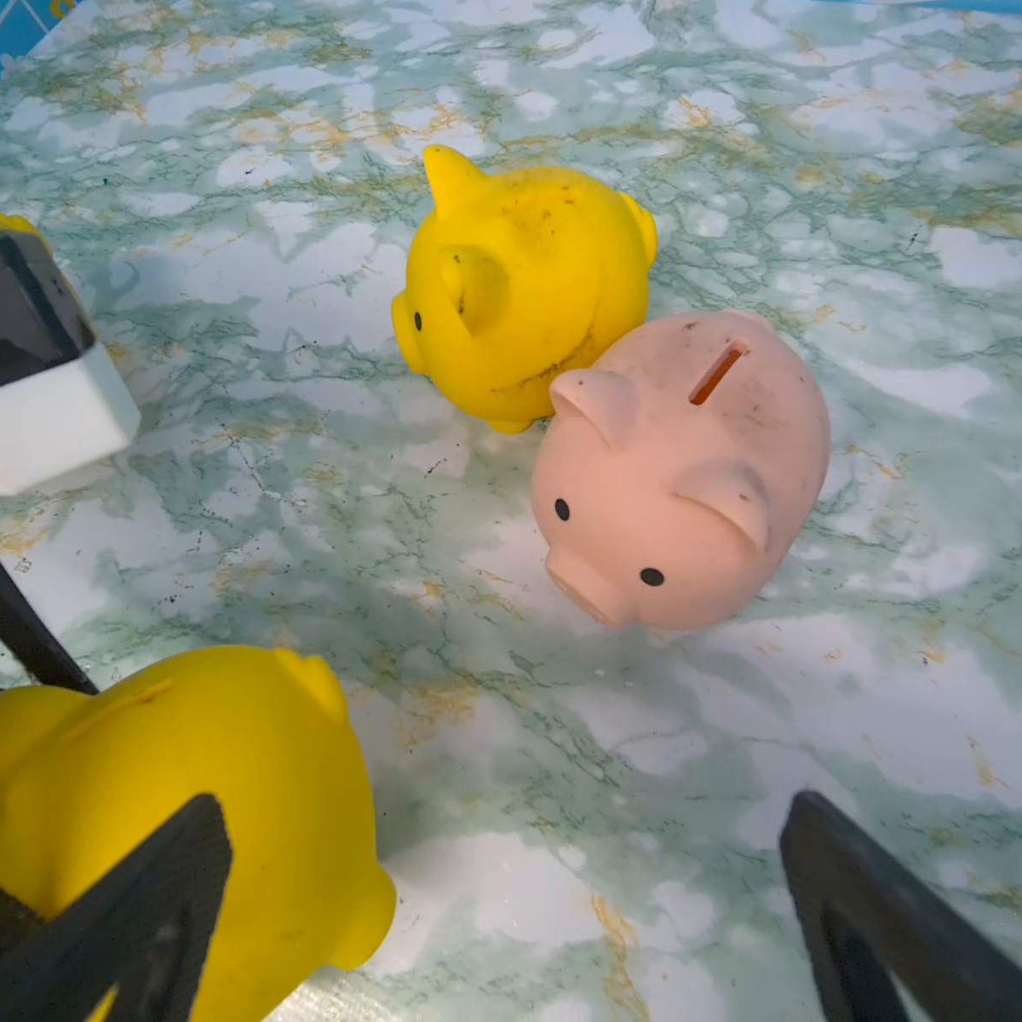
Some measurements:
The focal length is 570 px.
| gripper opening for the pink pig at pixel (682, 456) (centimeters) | 9.7 |
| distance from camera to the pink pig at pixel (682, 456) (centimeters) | 17.7 |
